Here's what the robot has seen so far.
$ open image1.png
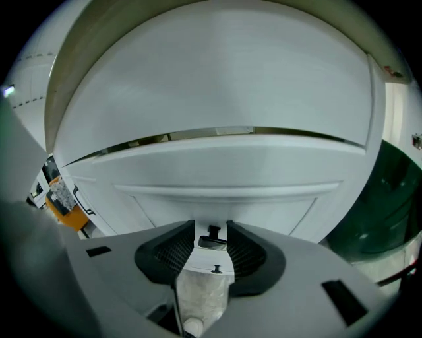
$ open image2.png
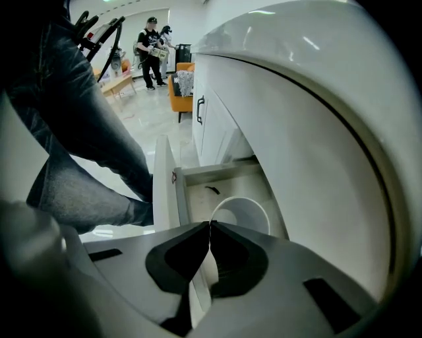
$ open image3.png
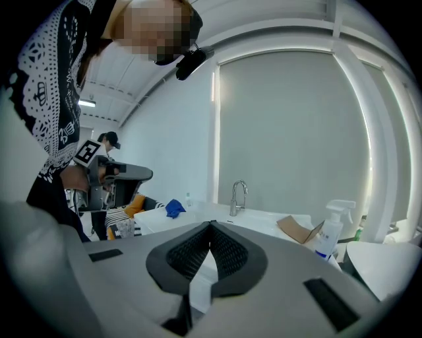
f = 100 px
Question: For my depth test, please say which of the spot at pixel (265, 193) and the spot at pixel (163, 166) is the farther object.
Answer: The spot at pixel (163, 166)

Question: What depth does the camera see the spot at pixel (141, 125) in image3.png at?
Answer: 1.705 m

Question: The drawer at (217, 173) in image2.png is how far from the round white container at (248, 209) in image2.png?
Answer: 0.120 m

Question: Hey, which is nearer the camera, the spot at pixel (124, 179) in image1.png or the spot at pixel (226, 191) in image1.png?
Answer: The spot at pixel (226, 191) in image1.png

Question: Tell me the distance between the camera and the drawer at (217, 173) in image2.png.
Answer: 0.228 m

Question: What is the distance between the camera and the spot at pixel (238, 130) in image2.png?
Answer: 0.170 m

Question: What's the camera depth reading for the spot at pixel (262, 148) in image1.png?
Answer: 0.066 m

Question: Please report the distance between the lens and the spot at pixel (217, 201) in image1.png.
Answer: 0.097 m

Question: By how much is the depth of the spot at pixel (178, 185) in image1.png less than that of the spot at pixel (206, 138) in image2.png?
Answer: 0.327 m

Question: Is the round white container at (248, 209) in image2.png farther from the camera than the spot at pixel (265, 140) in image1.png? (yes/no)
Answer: Yes

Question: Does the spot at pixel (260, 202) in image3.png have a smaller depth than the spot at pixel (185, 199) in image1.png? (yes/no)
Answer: No

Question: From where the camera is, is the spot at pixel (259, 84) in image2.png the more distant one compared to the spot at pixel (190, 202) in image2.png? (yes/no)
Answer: No

